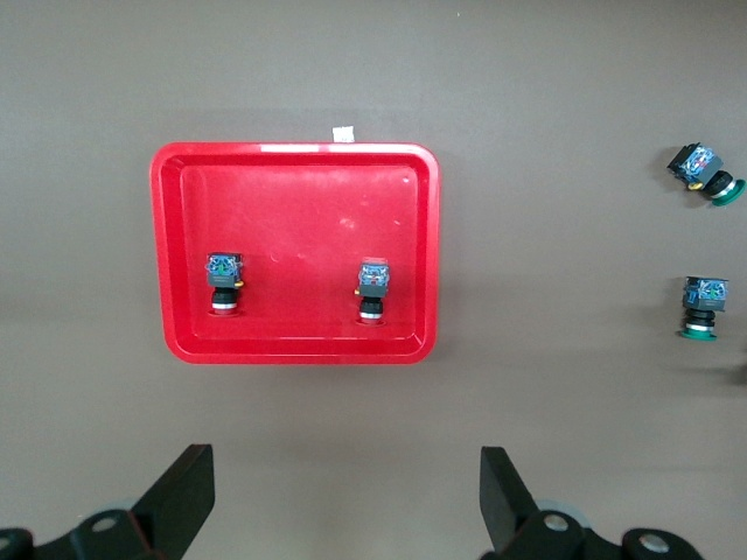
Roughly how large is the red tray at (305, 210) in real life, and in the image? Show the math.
Real span ≈ 32.6 cm
Edges: (158, 253), (437, 253)
Apparent span = 437 − 158 = 279 px
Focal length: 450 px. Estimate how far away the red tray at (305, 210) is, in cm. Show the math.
Depth = focal length × real span ÷ apparent span = 450 × 32.6 ÷ 279 = 52.6 cm
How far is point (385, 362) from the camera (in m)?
0.558
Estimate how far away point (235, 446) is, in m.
0.607
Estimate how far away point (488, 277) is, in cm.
56.7
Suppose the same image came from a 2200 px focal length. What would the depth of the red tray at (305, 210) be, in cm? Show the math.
Depth = focal length × real span ÷ apparent span = 2200 × 32.6 ÷ 279 = 257.1 cm
